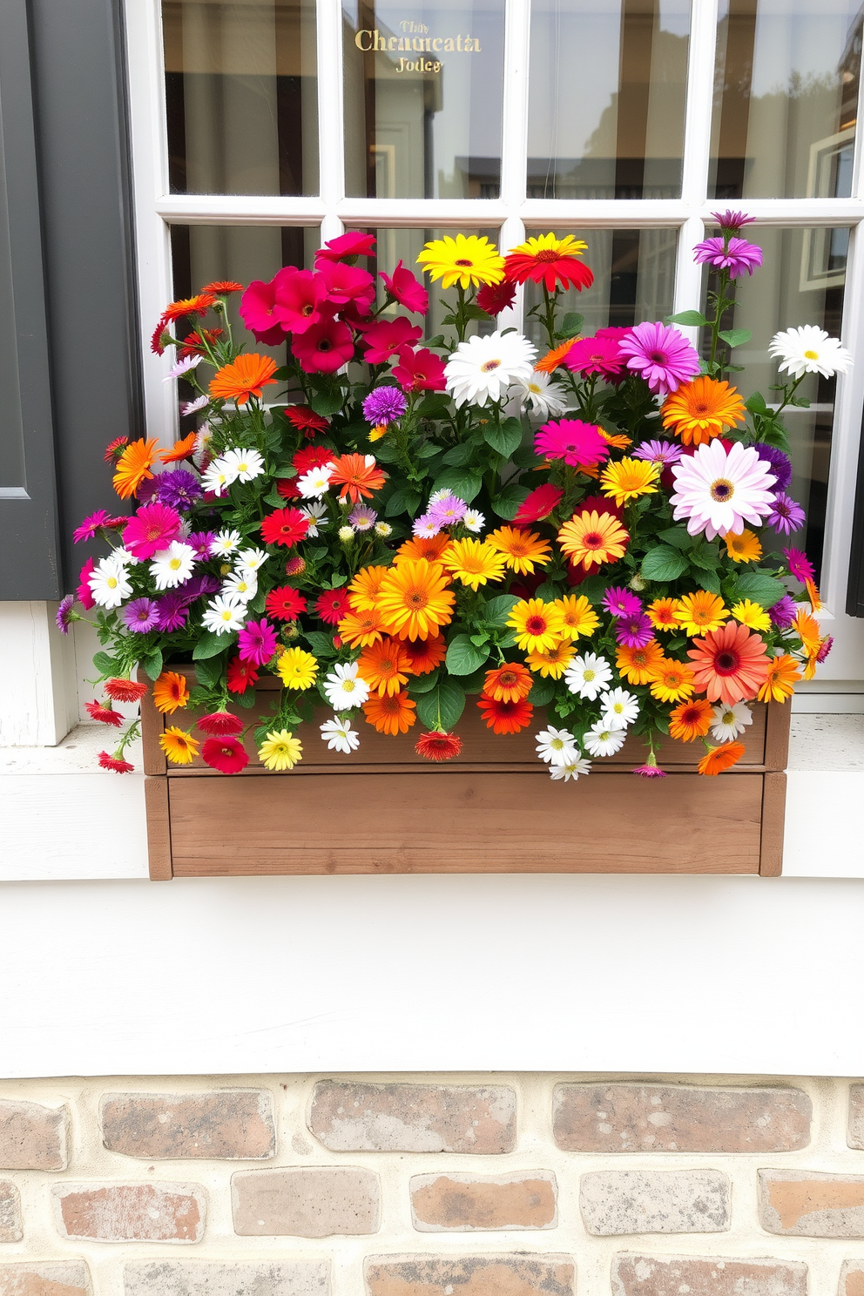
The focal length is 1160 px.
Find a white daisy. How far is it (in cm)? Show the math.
Pixel: (489, 367)
Opposite edges: (447, 388), (534, 345)
Span in the image = sqrt((534 - 447)**2 + (388 - 345)**2) = 97 px
Real span ~ 8.1 cm
Depth = focal length * real span / span in the image = 1160 * 8.1 / 97 = 96.9 cm
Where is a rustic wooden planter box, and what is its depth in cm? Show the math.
Pixel: (462, 807)
Opposite edges: (146, 807), (784, 807)
Span in the image = 784 - 146 = 638 px
Real span ~ 57.3 cm
Depth = focal length * real span / span in the image = 1160 * 57.3 / 638 = 104.2 cm
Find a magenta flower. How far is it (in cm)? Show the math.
Pixel: (659, 356)
Opposite edges: (629, 332), (689, 379)
Span in the image = sqrt((689 - 629)**2 + (379 - 332)**2) = 76 px
Real span ~ 6.5 cm
Depth = focal length * real span / span in the image = 1160 * 6.5 / 76 = 99.2 cm
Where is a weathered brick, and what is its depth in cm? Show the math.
Pixel: (678, 1118)
Opposite edges: (553, 1116), (810, 1121)
Span in the image = sqrt((810 - 553)**2 + (1121 - 1116)**2) = 257 px
Real span ~ 25.4 cm
Depth = focal length * real span / span in the image = 1160 * 25.4 / 257 = 114.6 cm
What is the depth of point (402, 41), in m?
1.152
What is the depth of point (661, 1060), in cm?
113.2
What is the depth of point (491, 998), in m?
1.131
